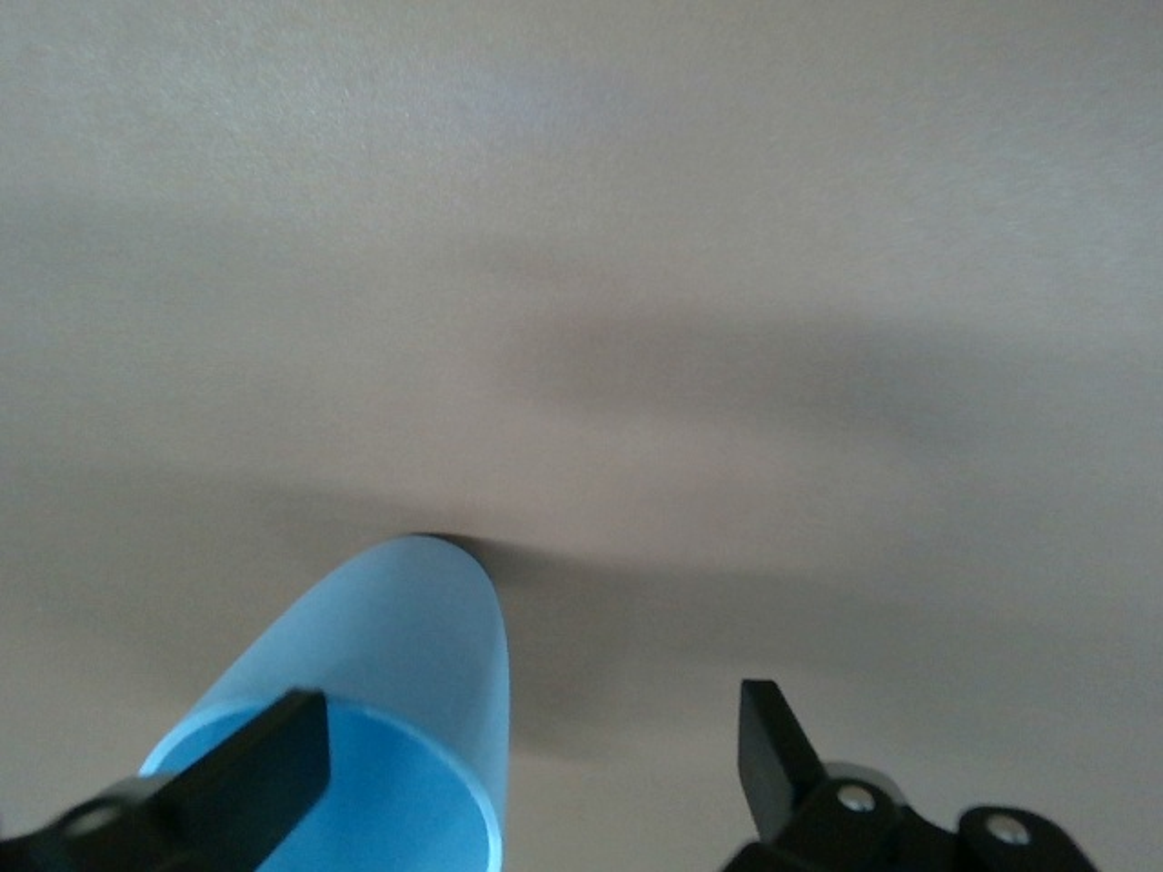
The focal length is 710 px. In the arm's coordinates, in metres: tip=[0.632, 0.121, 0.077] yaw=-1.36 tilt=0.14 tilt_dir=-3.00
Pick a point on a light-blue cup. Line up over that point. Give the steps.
Light-blue cup: pixel (397, 634)
Going straight down, the gripper lands at: (554, 554)
Offset right in the image ≈ -0.036 m
Offset up in the image ≈ 0.009 m (as if seen from straight overhead; perspective puts the point's pixel below the landing spot)
Image right, in the arm's axes = (cos(yaw), sin(yaw)) = (cos(-1.36), sin(-1.36)) = (0.209, -0.978)
Image up, in the arm's axes = (-sin(yaw), cos(yaw)) = (0.978, 0.209)
Move = offset right · image right + offset up · image up = -0.036 · (0.209, -0.978) + 0.009 · (0.978, 0.209) = (0.001, 0.037) m
Target = tip + move = (0.632, 0.121) + (0.001, 0.037) = (0.633, 0.158) m
Length of the move = √(0.001² + 0.037²) = 0.037 m
Lined up already (within 0.02 m)? 0.037 ≥ 0.02, so no
